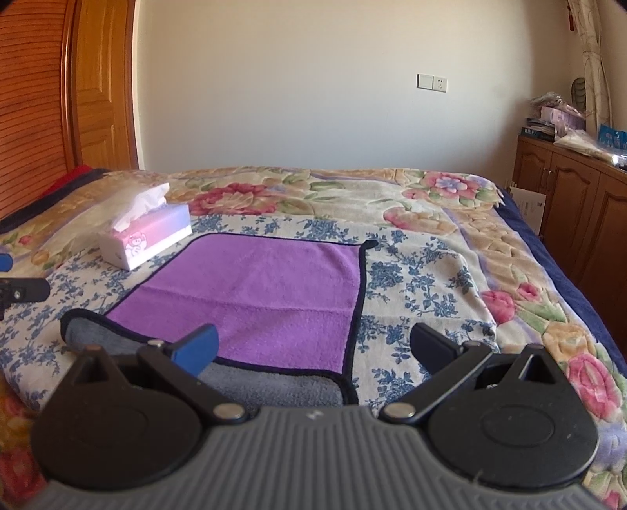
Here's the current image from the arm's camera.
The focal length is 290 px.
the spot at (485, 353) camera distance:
76 millimeters
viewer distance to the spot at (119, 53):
1193 millimeters
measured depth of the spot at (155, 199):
429 millimeters
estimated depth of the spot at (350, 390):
184 millimeters
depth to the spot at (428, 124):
1381 millimeters
